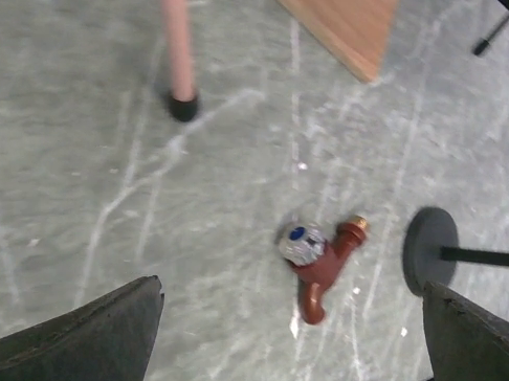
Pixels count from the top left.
Input: Moving straight at a fixed speed, which of the pink tripod leg seen at x=174, y=2 or the small brown tap seen at x=319, y=273 would take the camera more seconds to touch?
Output: the small brown tap
Input: Pushing a blind up over this picture from the bottom, which disappears first: the small brown tap seen at x=319, y=273 or the pink tripod leg seen at x=174, y=2?
Output: the small brown tap
Input: Compared with the spot now at the image centre, does the pink tripod leg seen at x=174, y=2 slip out of the picture earlier or later when the camera turns left?
Output: later
Input: Moving leftward in the image from the small brown tap seen at x=319, y=273, is the gripper heading toward or away from the pink tripod leg seen at x=174, y=2?
Output: toward
Input: Would the small brown tap seen at x=319, y=273 take up less of the picture if it were relocated to the pink tripod leg seen at x=174, y=2's position?
Output: no
